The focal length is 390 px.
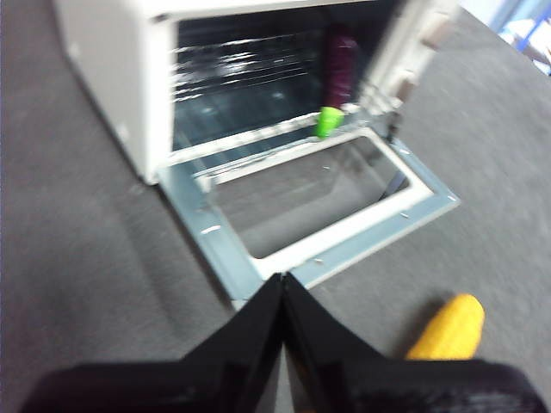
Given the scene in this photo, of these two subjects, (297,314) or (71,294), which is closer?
(297,314)

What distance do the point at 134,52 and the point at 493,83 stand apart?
0.688 meters

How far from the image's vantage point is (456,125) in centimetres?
61.7

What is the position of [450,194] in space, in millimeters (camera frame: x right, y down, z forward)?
(190, -15, 443)

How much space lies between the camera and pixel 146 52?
10.03 inches

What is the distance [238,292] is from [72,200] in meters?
0.188

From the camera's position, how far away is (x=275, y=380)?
0.343ft

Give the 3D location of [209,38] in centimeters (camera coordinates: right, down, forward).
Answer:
(-8.9, -20.9, 48.5)

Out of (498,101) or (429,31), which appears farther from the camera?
(498,101)

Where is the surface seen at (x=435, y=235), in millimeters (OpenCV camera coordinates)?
(183, 34, 468)

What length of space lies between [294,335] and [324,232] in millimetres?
276

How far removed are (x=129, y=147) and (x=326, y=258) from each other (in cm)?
21.0

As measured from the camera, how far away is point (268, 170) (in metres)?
0.457

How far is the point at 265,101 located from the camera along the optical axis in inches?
19.27

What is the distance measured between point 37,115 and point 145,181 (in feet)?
0.452

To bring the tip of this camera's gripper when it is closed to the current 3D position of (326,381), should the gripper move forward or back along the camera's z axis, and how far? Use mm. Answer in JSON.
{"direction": "back", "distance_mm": 60}

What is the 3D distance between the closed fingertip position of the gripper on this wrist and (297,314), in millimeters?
26

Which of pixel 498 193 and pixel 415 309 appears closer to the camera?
pixel 415 309

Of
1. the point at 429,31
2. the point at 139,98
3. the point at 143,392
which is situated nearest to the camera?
the point at 143,392

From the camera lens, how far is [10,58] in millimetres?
452

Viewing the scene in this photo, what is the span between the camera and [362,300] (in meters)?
0.390

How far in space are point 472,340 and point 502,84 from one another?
1.869 feet

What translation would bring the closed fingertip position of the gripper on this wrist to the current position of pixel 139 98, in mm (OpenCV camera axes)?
(-106, -110, 168)

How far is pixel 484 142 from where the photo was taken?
609 mm

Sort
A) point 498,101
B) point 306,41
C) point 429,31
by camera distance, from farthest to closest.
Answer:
point 498,101 → point 306,41 → point 429,31

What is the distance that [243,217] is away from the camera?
0.410 m

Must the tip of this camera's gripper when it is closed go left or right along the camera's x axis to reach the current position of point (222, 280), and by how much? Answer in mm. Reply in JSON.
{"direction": "left", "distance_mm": 49}
